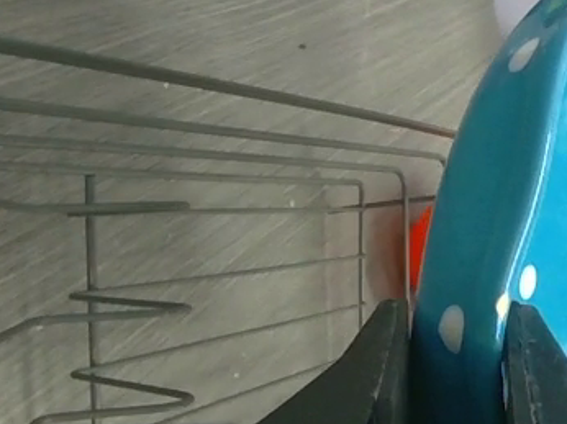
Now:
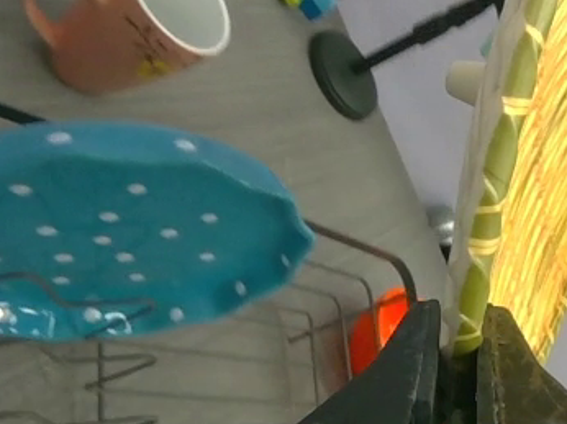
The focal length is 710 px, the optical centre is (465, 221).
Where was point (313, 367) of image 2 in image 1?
[363, 272]
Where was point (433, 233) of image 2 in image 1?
hidden
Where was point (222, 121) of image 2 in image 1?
out of view
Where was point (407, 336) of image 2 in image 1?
on the gripper
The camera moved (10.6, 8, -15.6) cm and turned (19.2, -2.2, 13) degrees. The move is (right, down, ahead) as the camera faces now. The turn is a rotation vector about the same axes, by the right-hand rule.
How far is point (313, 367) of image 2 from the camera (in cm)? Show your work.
Match in image 1: (363, 272)
Lens distortion: small
Corrected for the turn = (363, 272) rotated by (-19.2, 2.2, -13) degrees = (427, 545)
Shift in y = 545 - 367 = 178 px
Pixels from centre = 545 - 221 = 324 px
Depth = (focal length * move down - pixels from centre * move ahead) / shift = (710 * 8 - 324 * (-15.6)) / 178 = (5680 - (-5054.4)) / 178 = 10734.4 / 178 = 60.3 cm
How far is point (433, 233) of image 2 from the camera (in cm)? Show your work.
Match in image 1: hidden, so can't triangulate
Depth: about 90.3 cm
